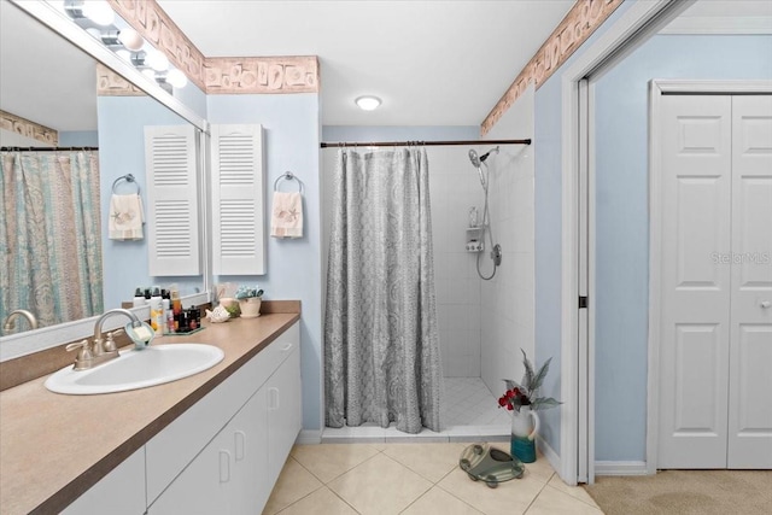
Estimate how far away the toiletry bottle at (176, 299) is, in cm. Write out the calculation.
Edges: (174, 285), (178, 314)
True size: about 14.6 cm
Size in the image = sqrt((178 - 174)^2 + (314 - 285)^2) = 29 px
Focal length: about 340 px
Depth = focal length * true size / size in the image = 340 * 14.6 / 29 = 171.2 cm
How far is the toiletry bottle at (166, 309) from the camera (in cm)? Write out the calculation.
Edges: (165, 289), (168, 333)
True size: about 21.5 cm
Size in the image = sqrt((168 - 165)^2 + (333 - 289)^2) = 44 px
Depth = focal length * true size / size in the image = 340 * 21.5 / 44 = 166.1 cm
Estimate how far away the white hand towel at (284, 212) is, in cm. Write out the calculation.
Edges: (286, 192), (286, 237)
True size: about 27.7 cm
Size in the image = 237 - 192 = 45 px
Depth = focal length * true size / size in the image = 340 * 27.7 / 45 = 209.3 cm
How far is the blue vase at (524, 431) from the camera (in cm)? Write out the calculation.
Edges: (526, 405), (523, 463)
True size: about 33.2 cm
Size in the image = sqrt((526 - 523)^2 + (463 - 405)^2) = 58 px
Depth = focal length * true size / size in the image = 340 * 33.2 / 58 = 194.6 cm
